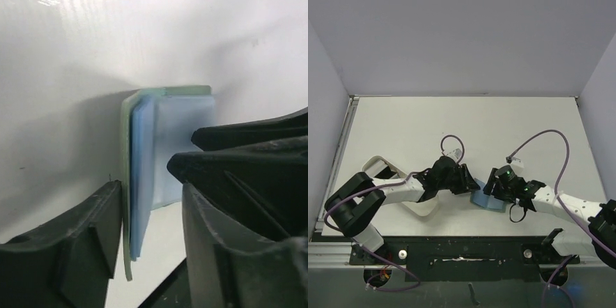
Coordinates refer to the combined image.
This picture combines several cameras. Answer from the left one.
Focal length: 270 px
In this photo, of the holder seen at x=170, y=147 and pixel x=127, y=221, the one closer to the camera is pixel x=127, y=221.
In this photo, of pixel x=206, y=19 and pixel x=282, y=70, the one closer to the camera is pixel x=206, y=19.
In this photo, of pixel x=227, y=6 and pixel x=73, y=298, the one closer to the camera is pixel x=73, y=298.
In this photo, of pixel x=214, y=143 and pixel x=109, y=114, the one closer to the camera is pixel x=109, y=114.
